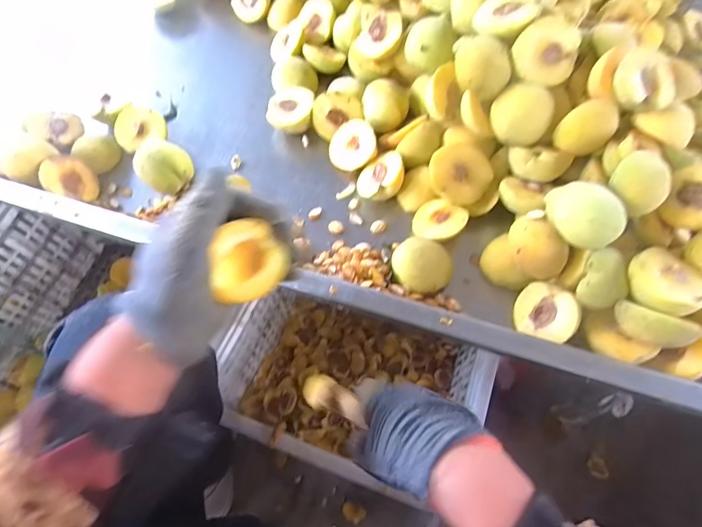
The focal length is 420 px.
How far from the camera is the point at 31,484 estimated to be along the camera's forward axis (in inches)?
9.20

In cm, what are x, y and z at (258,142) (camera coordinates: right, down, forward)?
(-11.8, -15.5, 53.7)

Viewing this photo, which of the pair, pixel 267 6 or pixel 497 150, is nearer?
pixel 497 150

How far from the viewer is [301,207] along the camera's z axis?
491 millimetres

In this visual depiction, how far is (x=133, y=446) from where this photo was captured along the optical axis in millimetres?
263

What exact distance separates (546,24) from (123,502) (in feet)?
1.702

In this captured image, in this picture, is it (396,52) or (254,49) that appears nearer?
(396,52)

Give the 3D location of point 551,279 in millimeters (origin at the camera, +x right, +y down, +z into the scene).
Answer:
(200, 16, 418)

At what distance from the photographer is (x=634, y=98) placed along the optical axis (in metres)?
0.381

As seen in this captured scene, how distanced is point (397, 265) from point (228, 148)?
27.5 centimetres

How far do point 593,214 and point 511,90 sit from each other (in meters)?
0.149

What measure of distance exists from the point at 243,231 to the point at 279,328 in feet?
1.576

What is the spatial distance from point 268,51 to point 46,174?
340mm

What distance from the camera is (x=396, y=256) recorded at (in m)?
0.429

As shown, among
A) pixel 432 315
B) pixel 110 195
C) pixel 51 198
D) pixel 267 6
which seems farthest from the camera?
pixel 267 6

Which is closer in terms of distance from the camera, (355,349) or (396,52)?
(396,52)

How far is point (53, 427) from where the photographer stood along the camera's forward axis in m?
0.243

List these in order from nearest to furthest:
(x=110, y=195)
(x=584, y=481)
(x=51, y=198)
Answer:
(x=51, y=198) → (x=110, y=195) → (x=584, y=481)

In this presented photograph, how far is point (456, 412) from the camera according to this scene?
0.324 meters

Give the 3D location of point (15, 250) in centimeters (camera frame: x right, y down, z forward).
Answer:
(-56.4, -2.1, 70.2)

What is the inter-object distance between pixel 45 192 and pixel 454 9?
48.2cm

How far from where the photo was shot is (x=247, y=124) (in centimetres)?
55.1

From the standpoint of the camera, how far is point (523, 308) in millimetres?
410
